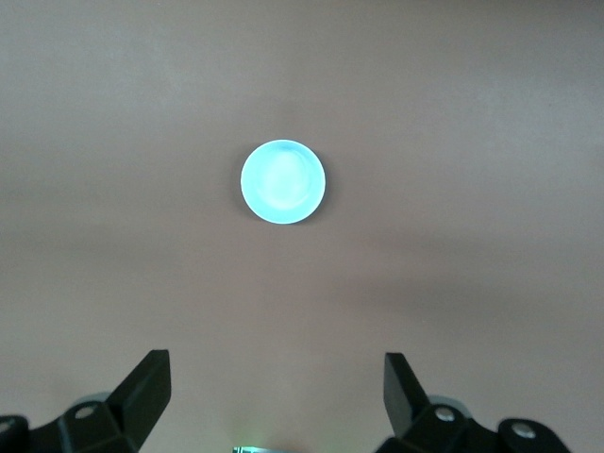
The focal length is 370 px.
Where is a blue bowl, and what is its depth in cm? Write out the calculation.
Position in the image: (284, 182)
Edge pixels: (241, 182), (326, 182)
Size in pixels = 326 − 241 = 85 px
Physical size ≈ 12.3 cm
Depth = focal length × physical size ÷ size in pixels = 370 × 12.3 ÷ 85 = 53.5 cm
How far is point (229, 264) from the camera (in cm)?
59.2
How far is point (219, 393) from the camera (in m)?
0.649
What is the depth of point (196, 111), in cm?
53.7
